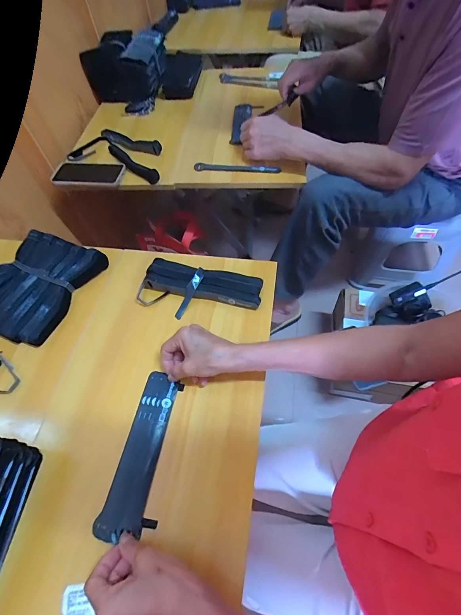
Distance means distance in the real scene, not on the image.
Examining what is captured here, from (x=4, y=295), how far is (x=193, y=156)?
0.510 meters

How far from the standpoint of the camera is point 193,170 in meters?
0.710

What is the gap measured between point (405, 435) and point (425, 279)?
35.91 inches

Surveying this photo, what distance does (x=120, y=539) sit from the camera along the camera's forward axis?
0.338 m

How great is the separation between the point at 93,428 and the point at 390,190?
71.8 cm

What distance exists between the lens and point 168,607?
0.267 metres

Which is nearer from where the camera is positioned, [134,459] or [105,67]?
[134,459]

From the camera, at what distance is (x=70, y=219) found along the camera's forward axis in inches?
33.28

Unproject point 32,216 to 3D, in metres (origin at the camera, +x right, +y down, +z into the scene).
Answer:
(-0.469, -0.217, 0.716)

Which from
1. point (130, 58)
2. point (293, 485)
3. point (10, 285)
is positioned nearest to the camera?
point (293, 485)

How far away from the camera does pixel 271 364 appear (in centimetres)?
37.8

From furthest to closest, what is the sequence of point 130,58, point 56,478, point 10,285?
1. point 130,58
2. point 10,285
3. point 56,478

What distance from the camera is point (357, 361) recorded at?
1.169ft

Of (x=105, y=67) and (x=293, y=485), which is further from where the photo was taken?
(x=105, y=67)

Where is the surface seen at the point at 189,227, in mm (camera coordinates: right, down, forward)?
(-132, -255, 964)

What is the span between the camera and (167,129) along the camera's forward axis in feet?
2.964

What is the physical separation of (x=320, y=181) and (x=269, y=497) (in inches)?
24.01

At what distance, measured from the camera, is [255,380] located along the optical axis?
43.2cm

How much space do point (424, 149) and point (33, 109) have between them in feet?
2.826

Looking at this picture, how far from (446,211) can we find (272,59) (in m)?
0.886

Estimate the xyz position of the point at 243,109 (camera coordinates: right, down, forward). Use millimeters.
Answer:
(38, -562, 858)

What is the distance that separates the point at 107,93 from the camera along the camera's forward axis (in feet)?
3.103

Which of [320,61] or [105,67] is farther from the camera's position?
[105,67]
